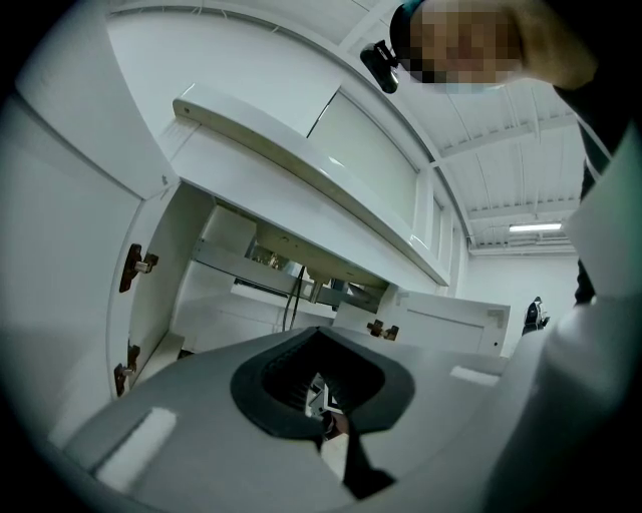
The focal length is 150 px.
Q: Which is nearer to the camera, would you say: point 307,171 or point 273,282?
A: point 307,171
Q: i need the depth for point 442,188
Use centimeters. Leave out the unit.
A: 202.8
Q: Check if point 436,253 is closer to camera than point 305,232. Answer yes or no.
A: no
Q: please estimate depth for point 292,284
Use centimeters. Leave out the unit.
A: 68.0
